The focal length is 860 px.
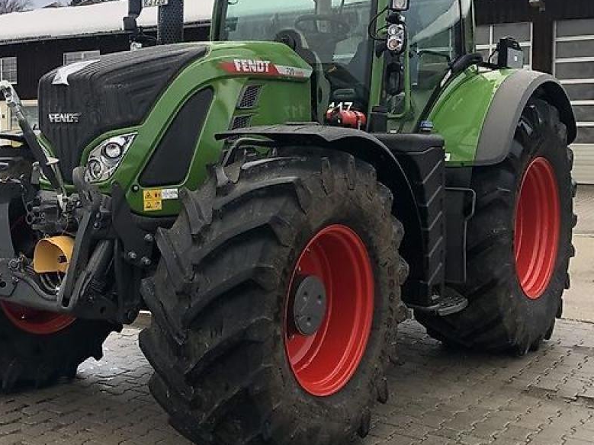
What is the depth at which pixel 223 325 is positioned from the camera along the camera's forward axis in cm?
325

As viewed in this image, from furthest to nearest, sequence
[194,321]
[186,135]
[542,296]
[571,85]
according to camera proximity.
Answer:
[571,85] > [542,296] > [186,135] > [194,321]

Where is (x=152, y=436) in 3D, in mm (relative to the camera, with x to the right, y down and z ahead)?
(-691, 1021, 4131)

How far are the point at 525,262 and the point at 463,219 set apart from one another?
3.90ft

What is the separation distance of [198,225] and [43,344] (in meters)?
1.83

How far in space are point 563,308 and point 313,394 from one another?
4121mm

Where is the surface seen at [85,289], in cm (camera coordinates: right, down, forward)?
(-90, 28, 363)

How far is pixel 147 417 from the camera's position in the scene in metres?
4.40

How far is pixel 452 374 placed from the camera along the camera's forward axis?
525 centimetres

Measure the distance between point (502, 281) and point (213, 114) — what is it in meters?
2.18

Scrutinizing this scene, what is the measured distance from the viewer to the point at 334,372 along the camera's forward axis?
3959 mm

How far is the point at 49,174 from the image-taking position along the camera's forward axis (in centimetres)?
413

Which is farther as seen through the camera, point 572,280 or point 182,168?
point 572,280

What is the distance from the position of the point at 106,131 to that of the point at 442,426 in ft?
7.18

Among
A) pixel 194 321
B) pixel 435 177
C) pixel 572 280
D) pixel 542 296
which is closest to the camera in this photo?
pixel 194 321

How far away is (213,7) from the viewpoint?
5.42m

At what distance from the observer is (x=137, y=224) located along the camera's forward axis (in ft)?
12.5

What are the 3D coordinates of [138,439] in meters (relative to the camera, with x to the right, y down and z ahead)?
(-0.75, 1.03, 4.10)

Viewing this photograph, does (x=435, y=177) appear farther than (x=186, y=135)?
Yes

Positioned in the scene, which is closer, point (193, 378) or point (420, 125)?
point (193, 378)

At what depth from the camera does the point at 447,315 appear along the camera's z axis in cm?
515

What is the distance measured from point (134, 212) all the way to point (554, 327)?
151 inches

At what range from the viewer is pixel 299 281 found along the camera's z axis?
12.3 ft
